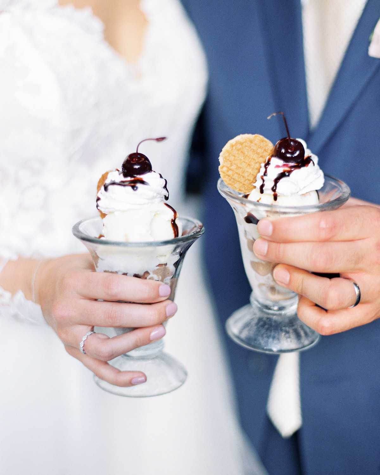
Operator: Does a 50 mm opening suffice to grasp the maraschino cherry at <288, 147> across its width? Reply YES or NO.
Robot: YES
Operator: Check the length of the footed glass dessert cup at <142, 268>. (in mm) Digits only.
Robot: 111
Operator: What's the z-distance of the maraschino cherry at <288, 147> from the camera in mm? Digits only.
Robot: 427
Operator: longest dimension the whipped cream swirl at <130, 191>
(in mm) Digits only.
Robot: 49
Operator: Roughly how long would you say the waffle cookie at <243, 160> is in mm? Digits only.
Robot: 43
